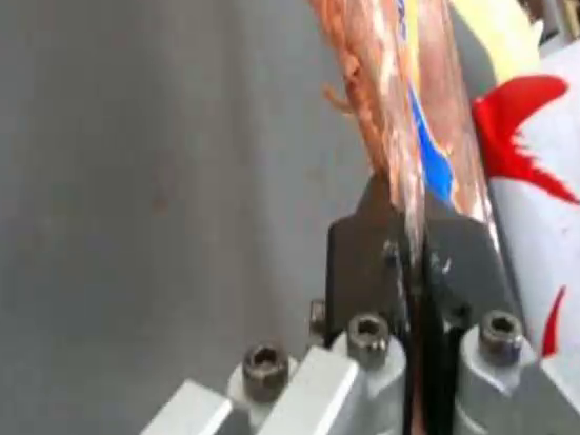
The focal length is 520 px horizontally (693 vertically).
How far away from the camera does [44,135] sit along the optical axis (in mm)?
141

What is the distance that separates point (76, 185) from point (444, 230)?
0.318 ft

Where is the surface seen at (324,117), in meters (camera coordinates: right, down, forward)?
(0.017, -0.036, 0.243)

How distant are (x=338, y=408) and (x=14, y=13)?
0.122 metres

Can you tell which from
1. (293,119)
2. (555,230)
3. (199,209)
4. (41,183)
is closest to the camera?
(41,183)

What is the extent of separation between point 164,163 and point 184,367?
0.048 metres

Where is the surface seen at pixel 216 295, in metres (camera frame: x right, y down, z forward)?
(-0.023, 0.018, 0.167)

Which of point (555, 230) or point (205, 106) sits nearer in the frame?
point (205, 106)

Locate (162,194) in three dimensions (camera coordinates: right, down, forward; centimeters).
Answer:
(-3.8, -0.6, 16.2)

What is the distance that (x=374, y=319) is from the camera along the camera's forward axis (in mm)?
97

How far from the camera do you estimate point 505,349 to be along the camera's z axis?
9.0 centimetres

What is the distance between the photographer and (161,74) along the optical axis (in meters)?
0.176

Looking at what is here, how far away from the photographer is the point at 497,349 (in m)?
0.090

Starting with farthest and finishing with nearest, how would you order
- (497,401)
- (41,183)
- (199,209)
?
(199,209), (41,183), (497,401)

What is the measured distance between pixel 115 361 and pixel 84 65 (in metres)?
0.065

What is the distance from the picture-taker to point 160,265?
6.11 inches

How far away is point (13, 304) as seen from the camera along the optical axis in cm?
12.4

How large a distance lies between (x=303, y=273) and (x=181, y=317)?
59mm

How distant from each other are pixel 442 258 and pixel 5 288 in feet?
0.326

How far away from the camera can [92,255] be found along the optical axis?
0.141 meters

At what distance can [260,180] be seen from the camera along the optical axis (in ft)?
0.646

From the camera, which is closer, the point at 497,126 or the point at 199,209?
the point at 199,209

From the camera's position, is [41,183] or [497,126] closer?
[41,183]
